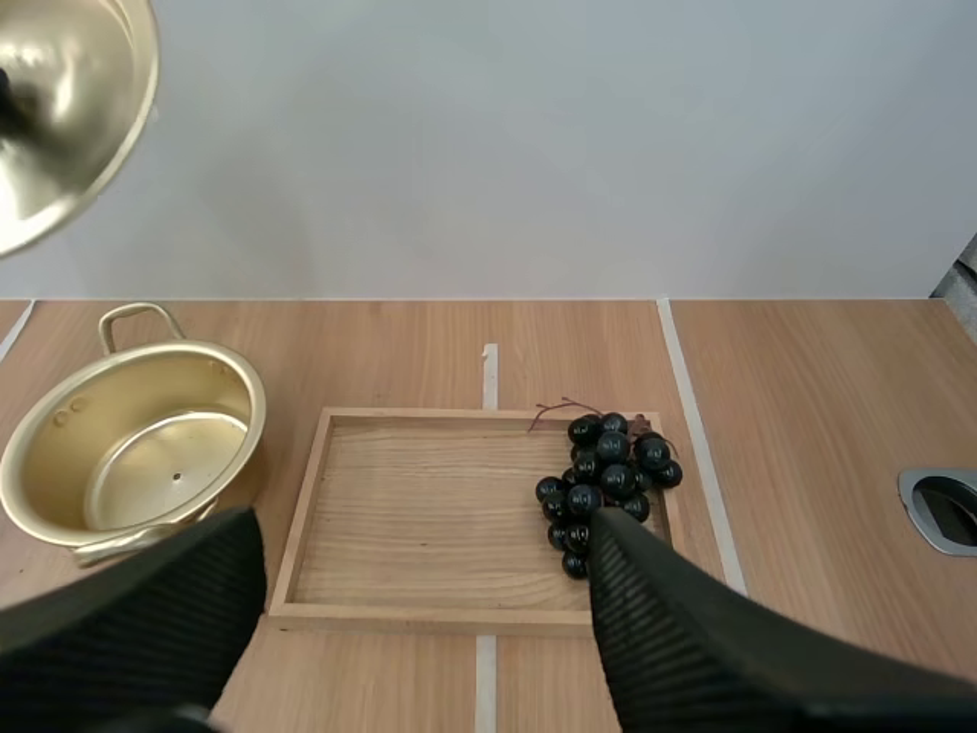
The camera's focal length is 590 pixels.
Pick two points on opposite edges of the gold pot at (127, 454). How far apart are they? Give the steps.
True size ≈ 16.2 cm
Edges: (57, 545), (214, 343)
Apparent size = √((214 − 57)² + (545 − 343)²) = 256 px
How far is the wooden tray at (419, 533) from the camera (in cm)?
42.9
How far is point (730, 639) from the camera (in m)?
0.066
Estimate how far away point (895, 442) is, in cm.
46.3
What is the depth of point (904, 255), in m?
0.531
